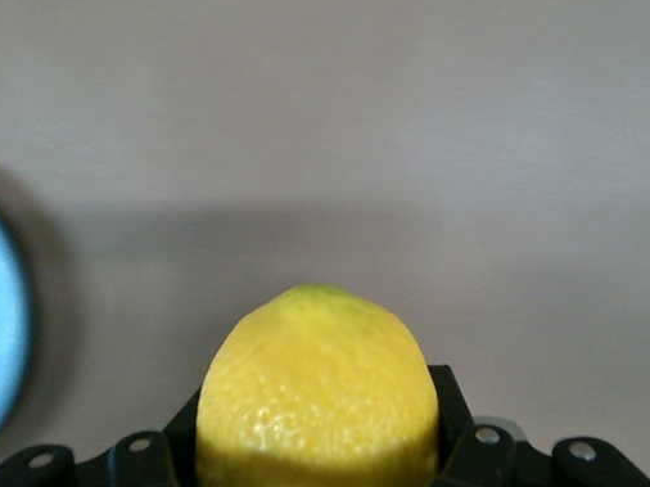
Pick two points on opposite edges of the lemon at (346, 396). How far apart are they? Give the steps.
Physical span ~ 5.9 cm
Endpoints: (201, 396), (436, 396)
Span in pixels = 436 - 201 = 235 px
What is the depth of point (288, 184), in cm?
27.5
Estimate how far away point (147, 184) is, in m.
0.28
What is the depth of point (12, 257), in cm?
26.9
